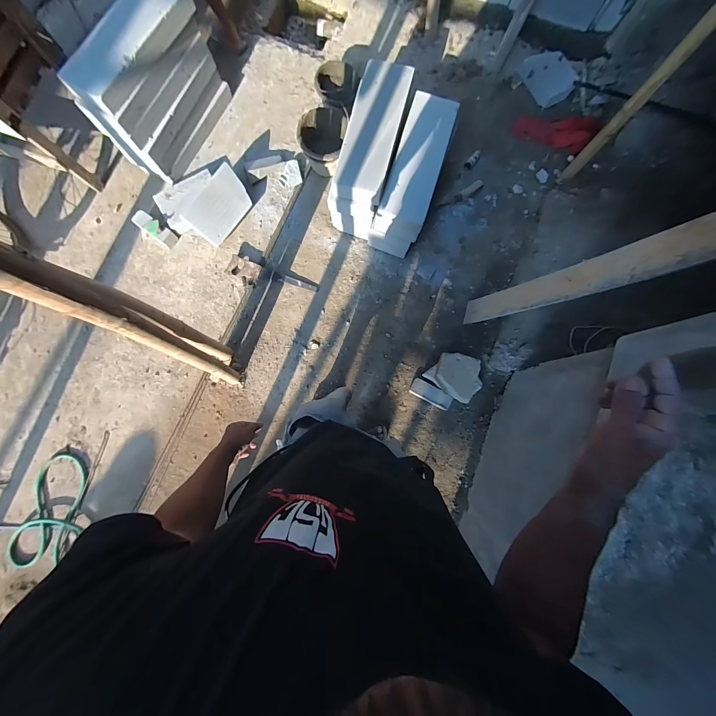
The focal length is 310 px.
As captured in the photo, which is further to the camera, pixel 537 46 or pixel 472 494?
pixel 537 46

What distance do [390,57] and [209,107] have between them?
99.4 cm

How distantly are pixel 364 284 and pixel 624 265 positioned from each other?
96.7cm

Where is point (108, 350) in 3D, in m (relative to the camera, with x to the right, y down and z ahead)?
(-1.168, -0.036, 1.441)

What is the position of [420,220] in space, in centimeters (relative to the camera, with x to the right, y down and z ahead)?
(25.5, -55.9, 125.1)

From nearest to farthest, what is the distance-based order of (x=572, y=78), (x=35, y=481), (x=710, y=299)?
(x=710, y=299)
(x=35, y=481)
(x=572, y=78)

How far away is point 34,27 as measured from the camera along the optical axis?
3.613 ft

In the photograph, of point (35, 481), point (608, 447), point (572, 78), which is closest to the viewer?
point (608, 447)

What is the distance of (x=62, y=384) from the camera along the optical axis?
140.8 cm

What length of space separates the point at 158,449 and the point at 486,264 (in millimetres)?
1773

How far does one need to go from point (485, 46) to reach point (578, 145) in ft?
2.603

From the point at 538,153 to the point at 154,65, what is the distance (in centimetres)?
176.2

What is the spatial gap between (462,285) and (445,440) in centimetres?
75.3

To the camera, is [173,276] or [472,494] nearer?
[472,494]

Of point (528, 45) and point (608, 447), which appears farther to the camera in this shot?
point (528, 45)

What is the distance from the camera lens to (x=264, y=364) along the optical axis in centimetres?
145.5

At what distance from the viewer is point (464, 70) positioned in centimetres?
166.2

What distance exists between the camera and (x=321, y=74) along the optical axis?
1.464m

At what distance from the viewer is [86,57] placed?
3.849ft

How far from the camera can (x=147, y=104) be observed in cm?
128.8

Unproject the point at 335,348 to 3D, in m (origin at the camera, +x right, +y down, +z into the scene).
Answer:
(-0.107, -0.047, 1.469)

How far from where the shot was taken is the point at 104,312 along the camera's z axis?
2.045 feet

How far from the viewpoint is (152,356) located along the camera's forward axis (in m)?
1.448
